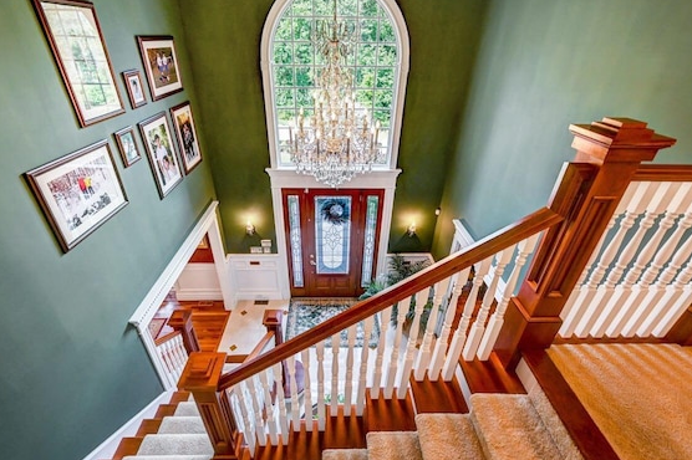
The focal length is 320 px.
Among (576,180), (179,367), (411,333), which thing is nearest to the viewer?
(576,180)

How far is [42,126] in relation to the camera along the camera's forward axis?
1.85 metres

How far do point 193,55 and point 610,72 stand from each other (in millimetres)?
4052

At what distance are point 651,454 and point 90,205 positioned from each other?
10.5 ft

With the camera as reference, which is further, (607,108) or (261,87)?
(261,87)

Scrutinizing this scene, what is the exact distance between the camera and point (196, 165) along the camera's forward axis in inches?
158

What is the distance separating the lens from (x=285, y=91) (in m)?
4.22

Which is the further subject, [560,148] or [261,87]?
[261,87]

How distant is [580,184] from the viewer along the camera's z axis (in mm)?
1185

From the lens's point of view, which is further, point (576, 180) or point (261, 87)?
point (261, 87)

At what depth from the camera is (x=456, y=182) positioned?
4.53 m

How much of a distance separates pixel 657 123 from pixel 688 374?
1.30 metres

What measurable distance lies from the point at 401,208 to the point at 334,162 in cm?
218

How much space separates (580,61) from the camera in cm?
239

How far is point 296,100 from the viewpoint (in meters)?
4.27

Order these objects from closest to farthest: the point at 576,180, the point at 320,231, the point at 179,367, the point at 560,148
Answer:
the point at 576,180
the point at 560,148
the point at 179,367
the point at 320,231

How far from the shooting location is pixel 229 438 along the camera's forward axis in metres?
1.63

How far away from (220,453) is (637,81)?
313 centimetres

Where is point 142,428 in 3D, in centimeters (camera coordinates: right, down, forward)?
(-178, 173, 275)

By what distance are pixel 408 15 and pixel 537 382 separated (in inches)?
156

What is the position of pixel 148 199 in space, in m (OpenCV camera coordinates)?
(-1.86, -0.29, 2.98)

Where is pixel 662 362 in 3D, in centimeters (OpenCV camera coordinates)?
(144, 61, 155)

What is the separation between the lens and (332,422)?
1.72 m
